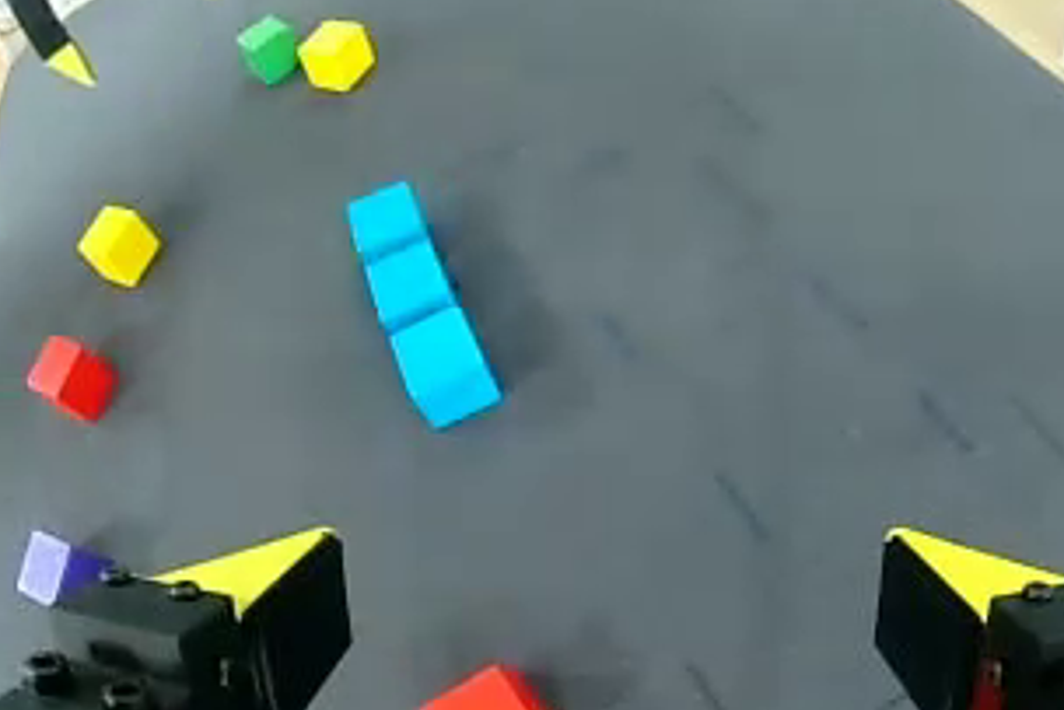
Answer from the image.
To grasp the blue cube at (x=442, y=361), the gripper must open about 3.1 cm.
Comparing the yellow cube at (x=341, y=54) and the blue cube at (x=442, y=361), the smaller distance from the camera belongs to the blue cube.
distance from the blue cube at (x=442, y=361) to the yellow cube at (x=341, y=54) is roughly 23.1 cm
